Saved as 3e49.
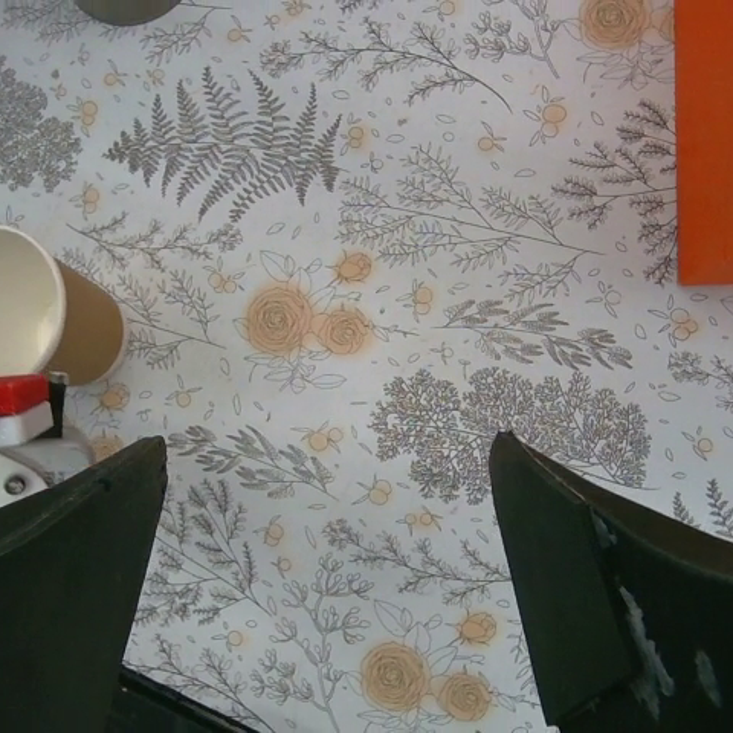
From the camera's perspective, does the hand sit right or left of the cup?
right

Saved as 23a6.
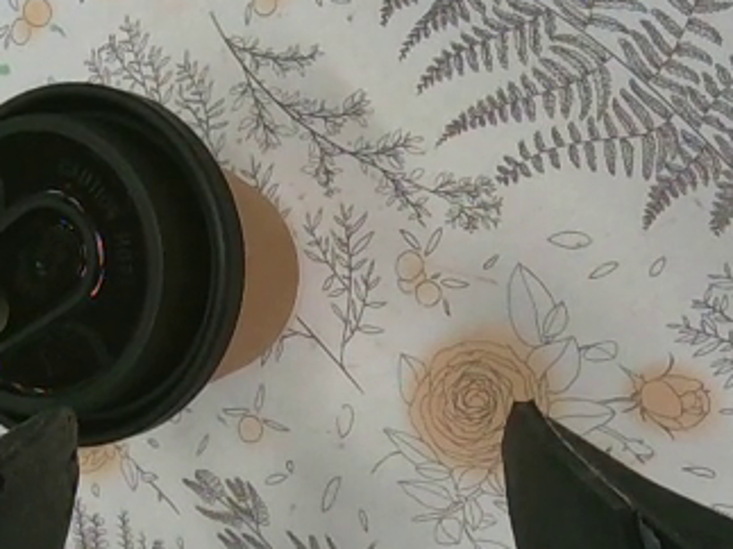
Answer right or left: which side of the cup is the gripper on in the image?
right

